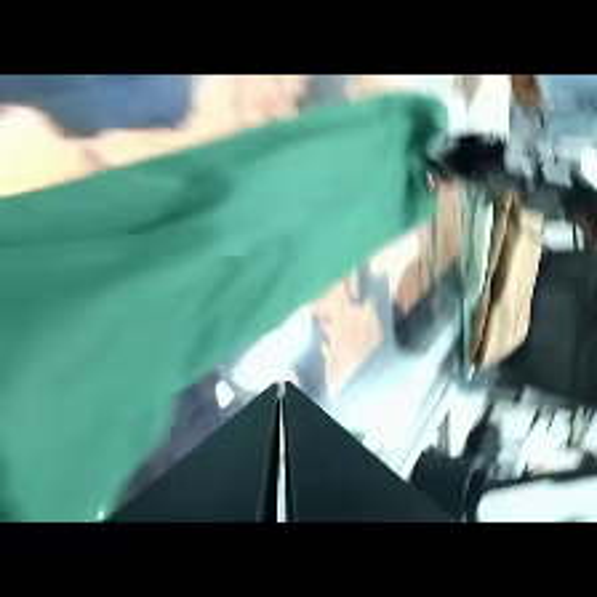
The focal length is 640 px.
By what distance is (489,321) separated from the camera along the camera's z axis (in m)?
0.990

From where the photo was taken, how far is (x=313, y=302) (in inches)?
23.28

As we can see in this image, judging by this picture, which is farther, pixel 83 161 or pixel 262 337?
pixel 262 337

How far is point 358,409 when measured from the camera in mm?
715

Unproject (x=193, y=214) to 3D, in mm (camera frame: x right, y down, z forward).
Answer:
(-54, -60, 406)

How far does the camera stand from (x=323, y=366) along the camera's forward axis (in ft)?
2.079

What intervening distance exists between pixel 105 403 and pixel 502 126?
0.889 metres

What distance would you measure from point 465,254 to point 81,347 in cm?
72.4

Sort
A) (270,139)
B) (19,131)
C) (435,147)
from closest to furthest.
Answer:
1. (19,131)
2. (270,139)
3. (435,147)

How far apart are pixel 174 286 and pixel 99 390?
81mm

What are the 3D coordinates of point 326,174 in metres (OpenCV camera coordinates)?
(0.041, -0.114, 0.543)

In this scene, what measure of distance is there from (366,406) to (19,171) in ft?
1.671

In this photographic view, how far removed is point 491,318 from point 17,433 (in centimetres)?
81.1

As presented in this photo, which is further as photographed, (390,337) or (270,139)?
(390,337)

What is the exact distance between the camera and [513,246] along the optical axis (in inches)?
36.75

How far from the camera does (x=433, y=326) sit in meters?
0.907

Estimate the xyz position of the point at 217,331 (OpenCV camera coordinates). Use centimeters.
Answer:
(-4.3, 1.6, 45.5)

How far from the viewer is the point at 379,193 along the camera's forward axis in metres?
0.645

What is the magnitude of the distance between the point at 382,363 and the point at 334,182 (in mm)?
280

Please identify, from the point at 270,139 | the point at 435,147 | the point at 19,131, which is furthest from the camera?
the point at 435,147

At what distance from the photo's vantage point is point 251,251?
1.558 ft

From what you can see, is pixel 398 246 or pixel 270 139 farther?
pixel 398 246

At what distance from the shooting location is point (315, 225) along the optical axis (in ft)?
1.796
